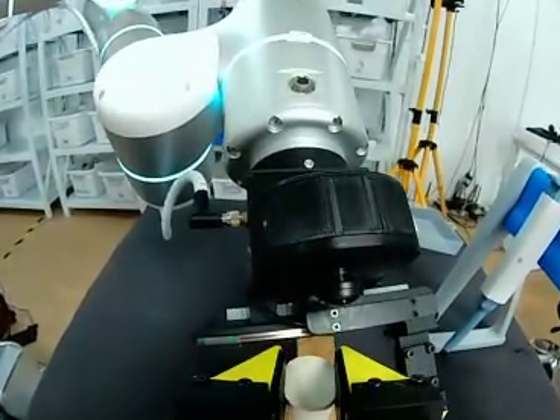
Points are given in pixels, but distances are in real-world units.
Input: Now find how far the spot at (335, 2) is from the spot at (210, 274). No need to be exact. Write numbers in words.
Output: one thousand five hundred eighty-three millimetres
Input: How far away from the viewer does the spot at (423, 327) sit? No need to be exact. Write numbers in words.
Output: one hundred fifty-five millimetres
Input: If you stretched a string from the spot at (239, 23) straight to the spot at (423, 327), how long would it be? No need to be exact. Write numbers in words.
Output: two hundred fifty-three millimetres
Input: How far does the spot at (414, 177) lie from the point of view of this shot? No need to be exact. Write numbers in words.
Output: one thousand six hundred seventy-seven millimetres
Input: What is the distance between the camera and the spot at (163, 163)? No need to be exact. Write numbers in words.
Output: two hundred sixty millimetres
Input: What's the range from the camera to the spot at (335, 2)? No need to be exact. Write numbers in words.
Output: one thousand four hundred thirty-eight millimetres
